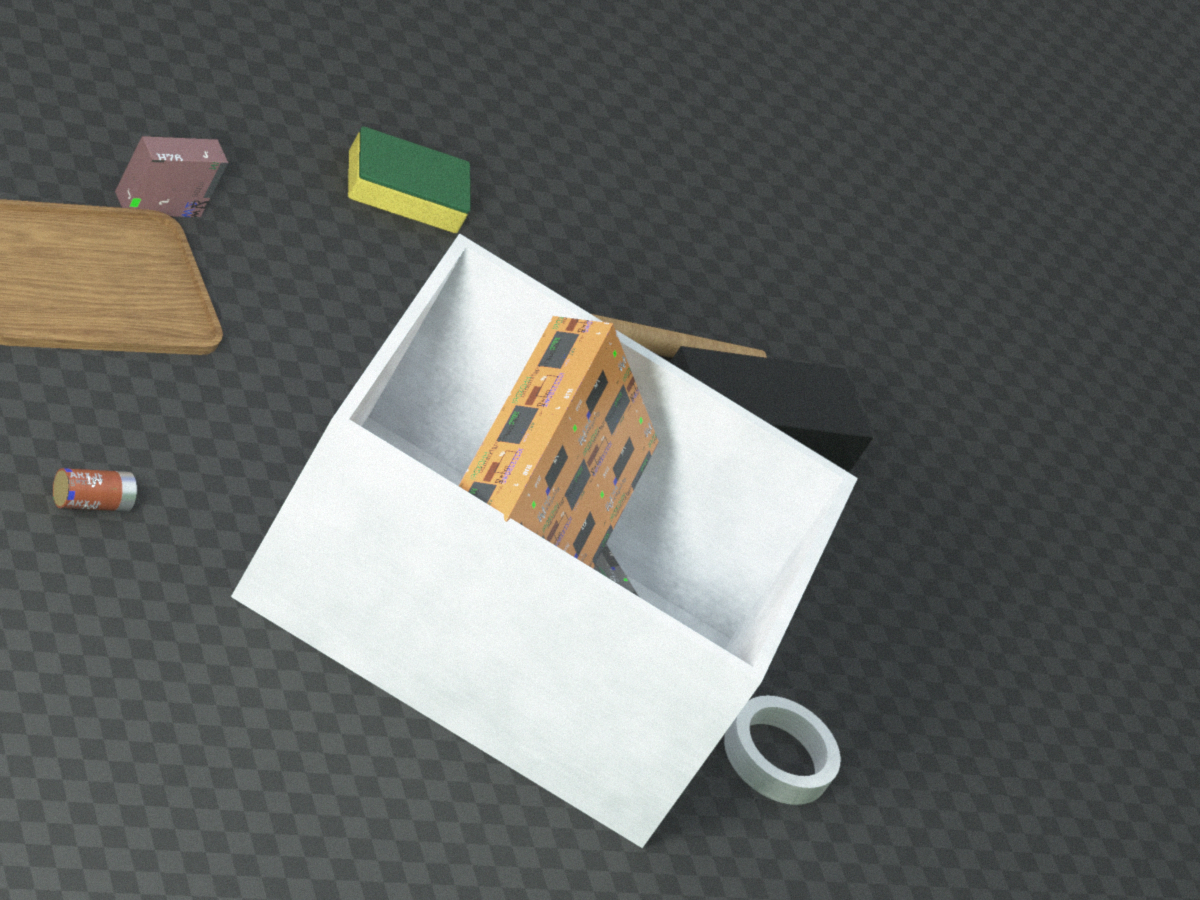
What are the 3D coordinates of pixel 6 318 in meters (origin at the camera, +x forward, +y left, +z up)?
(3.272, 0.509, 0.113)

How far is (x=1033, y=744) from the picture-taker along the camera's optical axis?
11.440 ft

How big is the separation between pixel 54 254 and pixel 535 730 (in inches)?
24.60

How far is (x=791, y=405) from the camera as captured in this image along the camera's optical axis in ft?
11.70

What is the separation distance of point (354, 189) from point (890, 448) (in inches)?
22.75

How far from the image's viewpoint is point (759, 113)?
3997 millimetres

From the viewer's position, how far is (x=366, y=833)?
3.05m

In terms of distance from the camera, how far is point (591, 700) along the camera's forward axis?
310.3 cm

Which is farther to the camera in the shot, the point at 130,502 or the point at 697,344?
the point at 697,344

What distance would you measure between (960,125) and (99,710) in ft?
4.90

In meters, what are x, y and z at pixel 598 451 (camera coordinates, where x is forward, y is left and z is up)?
(3.161, 0.001, -0.001)

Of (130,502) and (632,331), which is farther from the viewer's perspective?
(632,331)

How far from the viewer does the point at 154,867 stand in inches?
115.24

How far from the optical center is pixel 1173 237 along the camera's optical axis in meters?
4.18

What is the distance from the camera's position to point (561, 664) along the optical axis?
10.146ft

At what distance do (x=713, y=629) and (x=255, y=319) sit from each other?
19.47 inches

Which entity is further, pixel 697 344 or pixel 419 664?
pixel 697 344
